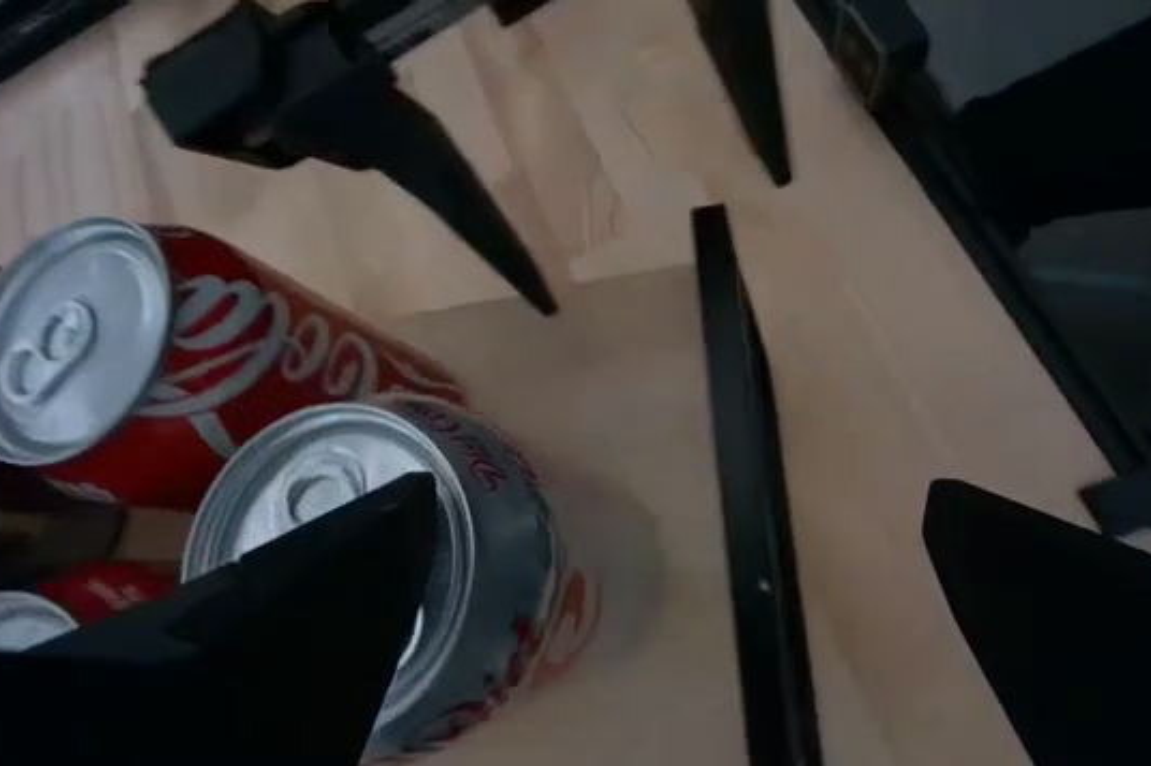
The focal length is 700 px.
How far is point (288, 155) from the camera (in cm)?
19.4
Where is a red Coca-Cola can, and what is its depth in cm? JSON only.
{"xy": [144, 344], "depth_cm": 13.1}
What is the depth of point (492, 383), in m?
0.248
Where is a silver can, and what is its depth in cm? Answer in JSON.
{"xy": [7, 621], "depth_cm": 12.5}
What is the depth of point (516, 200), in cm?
43.7
